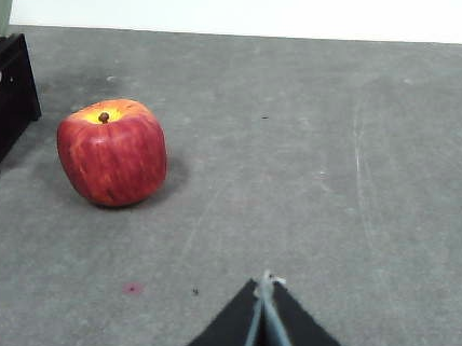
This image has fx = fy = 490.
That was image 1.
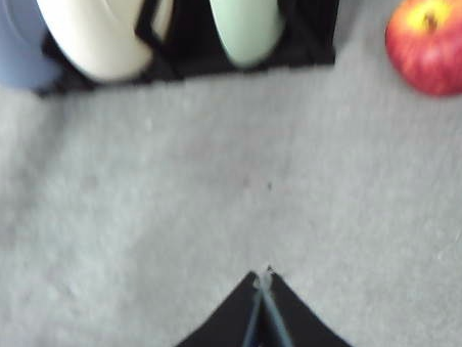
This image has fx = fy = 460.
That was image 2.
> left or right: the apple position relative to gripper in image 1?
left
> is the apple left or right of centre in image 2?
right
